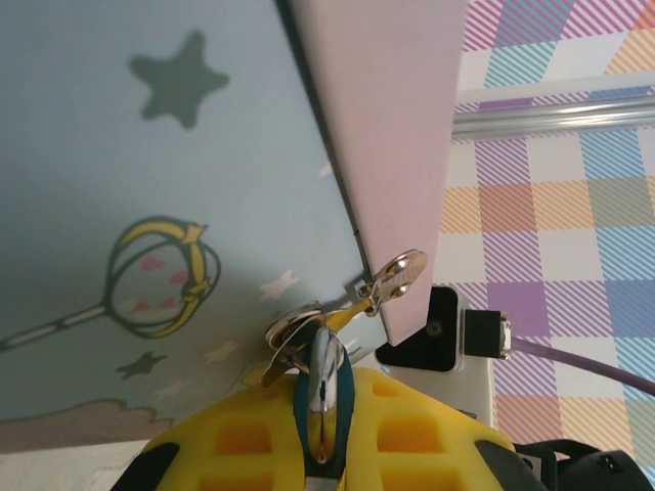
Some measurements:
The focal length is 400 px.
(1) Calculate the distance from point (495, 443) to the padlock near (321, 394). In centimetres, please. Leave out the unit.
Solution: 3.0
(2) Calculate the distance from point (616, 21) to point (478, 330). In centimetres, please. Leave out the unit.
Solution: 57.9
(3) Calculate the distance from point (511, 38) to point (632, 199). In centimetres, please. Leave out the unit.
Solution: 34.0
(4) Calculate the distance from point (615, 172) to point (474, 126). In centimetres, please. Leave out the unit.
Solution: 24.5
